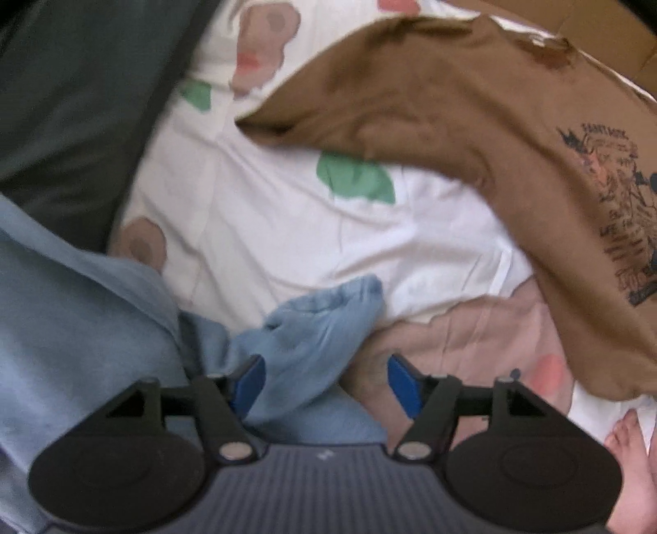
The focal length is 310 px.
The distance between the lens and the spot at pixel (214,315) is 25 cm.
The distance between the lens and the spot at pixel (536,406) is 7 cm.
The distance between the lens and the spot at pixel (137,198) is 27 cm.
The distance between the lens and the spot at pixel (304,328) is 19 cm.
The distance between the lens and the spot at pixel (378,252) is 23 cm.
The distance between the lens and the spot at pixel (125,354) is 14 cm.
